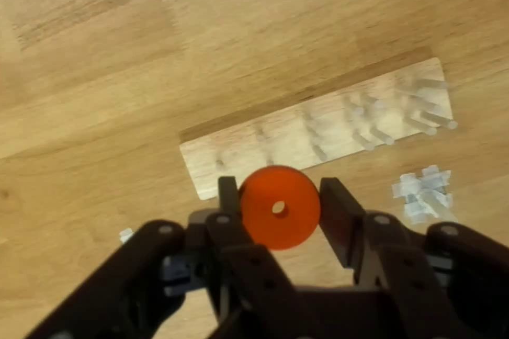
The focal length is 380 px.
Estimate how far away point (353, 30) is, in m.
0.304
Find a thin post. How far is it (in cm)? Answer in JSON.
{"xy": [437, 207], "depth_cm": 33.4}
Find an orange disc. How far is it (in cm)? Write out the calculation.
Location: (276, 227)
Opposite edges: (277, 165), (283, 249)
Size in pixels = √((283 − 277)² + (249 − 165)²) = 84 px
True size ≈ 3.6 cm
Distance = focal length × true size / size in pixels = 380 × 3.6 / 84 = 16.3 cm
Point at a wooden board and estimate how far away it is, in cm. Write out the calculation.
Location: (288, 143)
Opposite edges: (186, 166), (447, 92)
Size in pixels = √((447 − 186)² + (166 − 92)²) = 271 px
True size ≈ 21.7 cm
Distance = focal length × true size / size in pixels = 380 × 21.7 / 271 = 30.4 cm
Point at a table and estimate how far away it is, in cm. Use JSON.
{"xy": [55, 141], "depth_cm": 34.4}
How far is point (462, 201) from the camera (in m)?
0.332
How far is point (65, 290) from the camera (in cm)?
38.3
